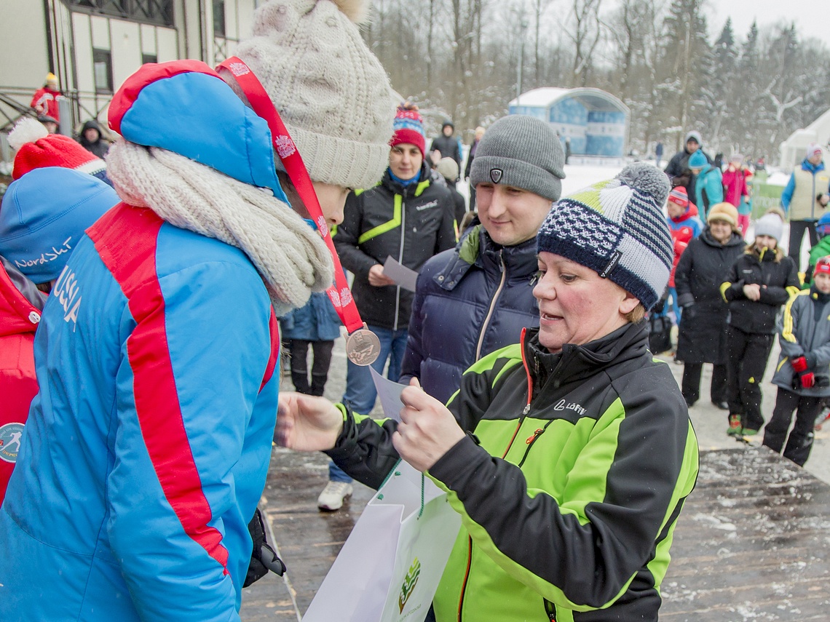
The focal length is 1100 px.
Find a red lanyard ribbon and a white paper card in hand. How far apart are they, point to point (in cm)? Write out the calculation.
Red lanyard ribbon: at (298, 183), depth ≈ 166.7 cm
White paper card in hand: at (389, 395), depth ≈ 195.4 cm
Difference across the image ≈ 36.7 cm
Depth difference = 195.4 - 166.7 = 28.7 cm
Straight-line distance = √(difference across the image² + depth difference²) = √(36.7² + 28.7²) = 46.6 cm
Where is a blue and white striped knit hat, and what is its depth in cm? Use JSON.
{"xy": [616, 230], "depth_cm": 178.2}
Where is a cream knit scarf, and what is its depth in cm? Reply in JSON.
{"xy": [226, 217], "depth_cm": 148.2}
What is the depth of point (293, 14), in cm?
170.0
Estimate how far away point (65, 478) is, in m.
1.512
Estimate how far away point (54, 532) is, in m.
1.515
